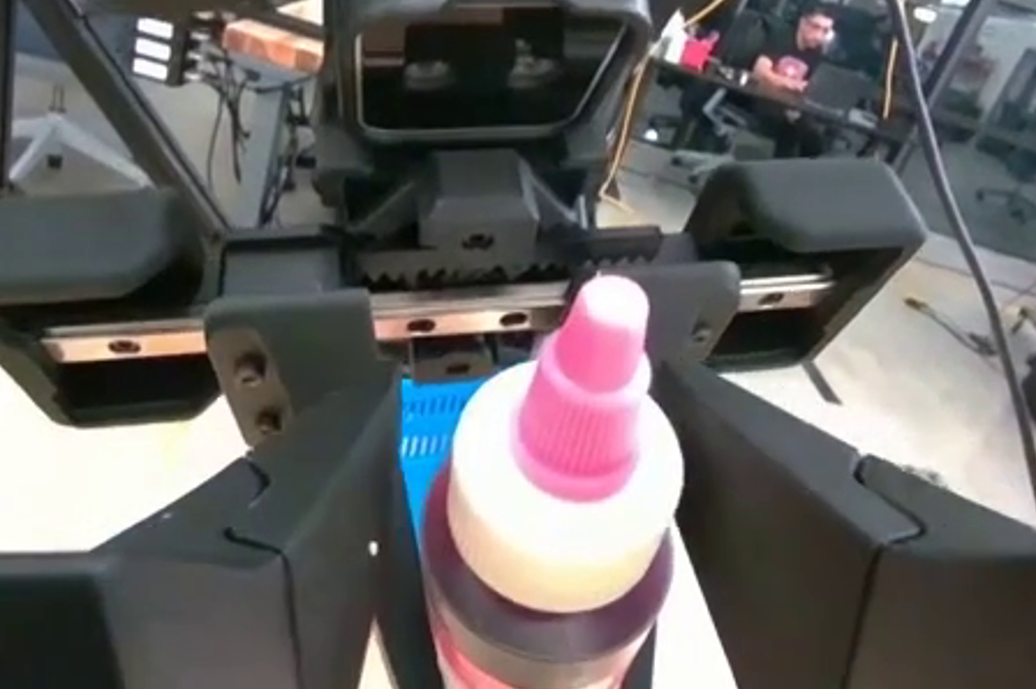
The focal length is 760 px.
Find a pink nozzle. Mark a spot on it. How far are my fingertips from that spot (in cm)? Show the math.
Where the fingertips would meet: at (543, 399), depth ≈ 10.9 cm
Pink nozzle: at (593, 378), depth ≈ 7.4 cm
Ahead = object depth - fingertip depth = 7.4 - 10.9 = -3.5 cm
Right of the fingertips ≈ 0.1 cm
Down from the fingertips ≈ -0.8 cm
Distance = √(ahead² + right² + down²) = √((-3.5)² + 0.1² + (-0.8)²) = 3.6 cm
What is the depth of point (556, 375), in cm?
7.5
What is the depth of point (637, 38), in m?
0.122
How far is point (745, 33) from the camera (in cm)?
384.2
